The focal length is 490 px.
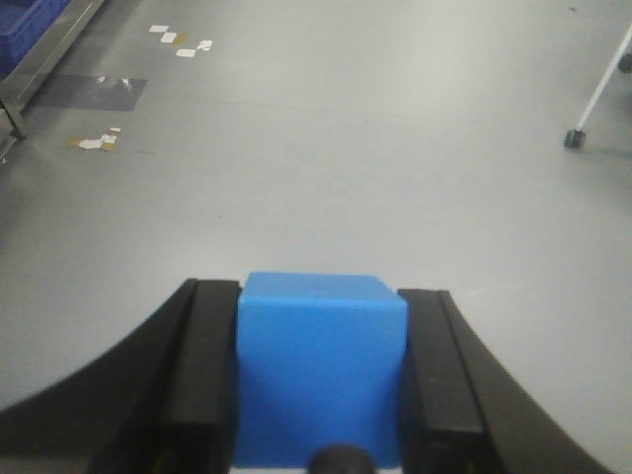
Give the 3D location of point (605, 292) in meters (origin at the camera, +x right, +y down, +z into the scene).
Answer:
(0.776, 0.199, 1.261)

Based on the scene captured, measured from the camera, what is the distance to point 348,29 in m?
2.638

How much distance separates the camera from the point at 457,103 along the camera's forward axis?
82.81 inches

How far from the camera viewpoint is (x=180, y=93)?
1655mm

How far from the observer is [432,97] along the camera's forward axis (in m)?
2.048

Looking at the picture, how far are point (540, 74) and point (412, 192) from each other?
190.3 centimetres

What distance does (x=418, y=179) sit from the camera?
3.949ft

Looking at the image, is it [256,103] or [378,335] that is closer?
[378,335]

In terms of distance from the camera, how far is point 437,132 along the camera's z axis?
1702 mm

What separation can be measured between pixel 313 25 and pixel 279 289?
2775 millimetres

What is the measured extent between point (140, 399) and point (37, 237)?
128.6 centimetres

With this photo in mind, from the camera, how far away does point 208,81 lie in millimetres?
1647

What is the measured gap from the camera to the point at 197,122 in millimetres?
1348

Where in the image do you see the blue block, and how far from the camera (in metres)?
(321, 366), 0.094 metres

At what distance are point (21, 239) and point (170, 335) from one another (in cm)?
138.5

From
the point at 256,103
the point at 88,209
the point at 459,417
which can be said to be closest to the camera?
the point at 459,417

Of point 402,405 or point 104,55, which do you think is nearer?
point 402,405

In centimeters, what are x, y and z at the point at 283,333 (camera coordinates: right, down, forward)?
(-0.4, 2.2, 9.2)
